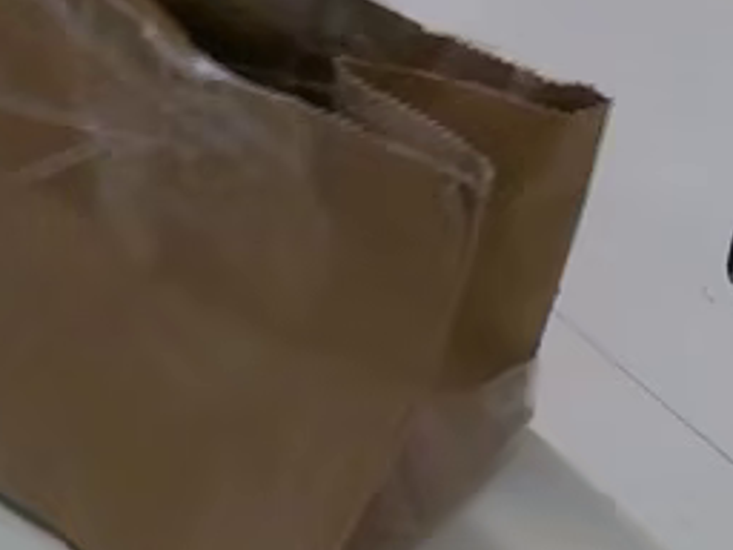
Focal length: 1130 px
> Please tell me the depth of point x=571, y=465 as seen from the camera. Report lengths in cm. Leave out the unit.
31.0
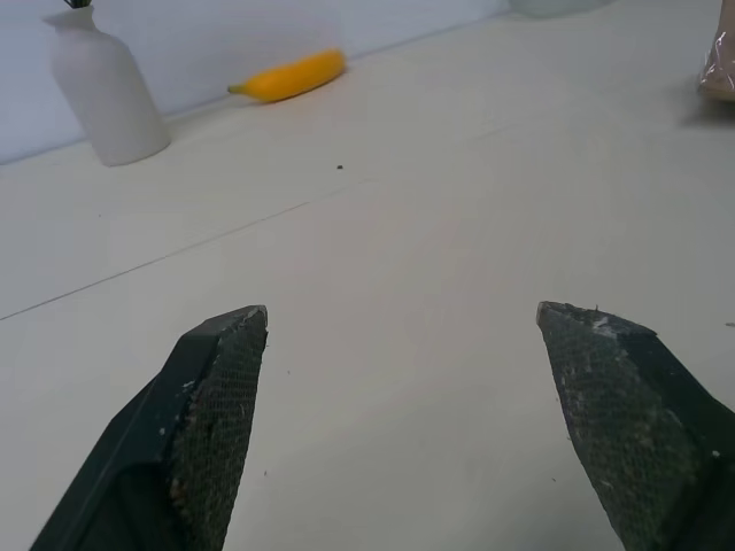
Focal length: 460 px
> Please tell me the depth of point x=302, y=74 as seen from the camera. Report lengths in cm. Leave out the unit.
55.5
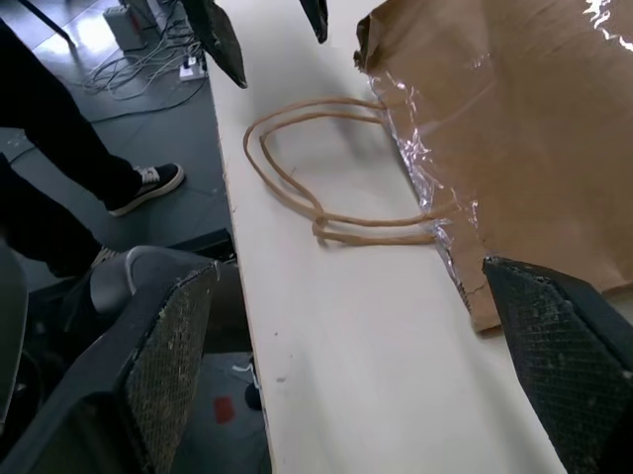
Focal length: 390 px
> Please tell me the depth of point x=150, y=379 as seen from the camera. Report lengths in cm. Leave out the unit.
6.3
